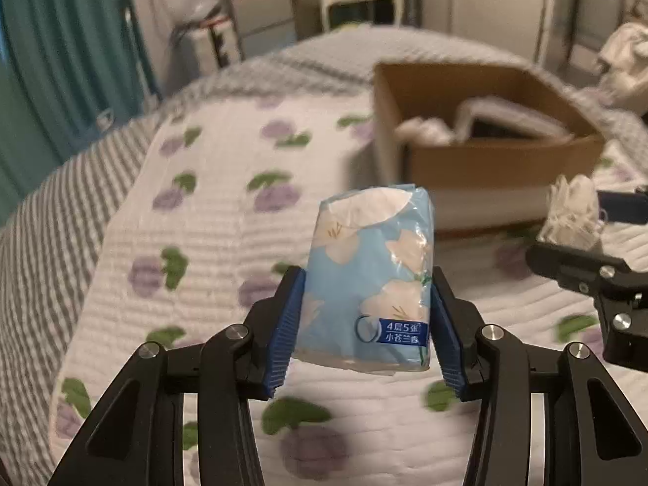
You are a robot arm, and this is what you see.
Q1. Would the cardboard box located at x=483, y=185 be in the half of this photo touching the neighbouring image if the neighbour went on the left?
A1. no

Q2. Drag the cardboard box located at x=483, y=185 horizontally toward the nearest side edge of the frame. Which of its sides is at the front, left or right?
A2. right

